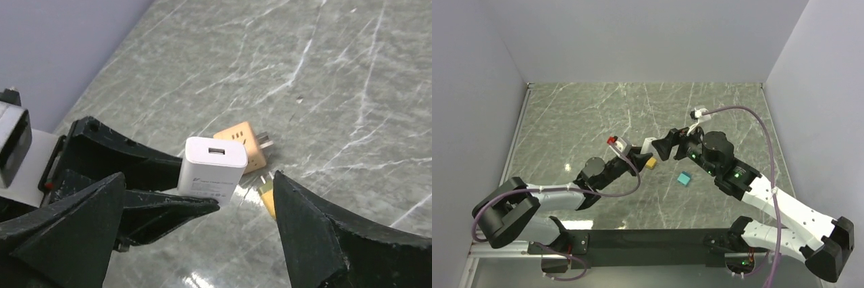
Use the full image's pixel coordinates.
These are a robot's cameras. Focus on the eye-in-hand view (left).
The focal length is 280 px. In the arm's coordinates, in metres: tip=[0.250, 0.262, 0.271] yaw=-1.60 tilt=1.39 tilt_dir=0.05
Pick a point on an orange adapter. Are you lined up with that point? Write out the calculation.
Orange adapter: pixel (242, 146)
Spot straight below the gripper: (289, 249)
Gap right in the image ~ 0.008 m, after correcting for the viewing angle (in raw pixels, the point is left of the landing spot)
Gap up in the image ~ 0.046 m
Image right, in the arm's axes = (cos(yaw), sin(yaw)) = (cos(-1.60), sin(-1.60)) = (-0.029, -1.000)
Image up, in the arm's axes = (-sin(yaw), cos(yaw)) = (1.000, -0.029)
Move = gap right * image right + gap up * image up = 0.008 * (-0.029, -1.000) + 0.046 * (1.000, -0.029) = (0.046, -0.009) m
Target = tip + move = (0.250, 0.262) + (0.046, -0.009) = (0.296, 0.253) m
Distance to move = sqrt(0.046**2 + (-0.009)**2) = 0.047 m
Lined up (within 0.02 m)? 0.047 >= 0.02, so no
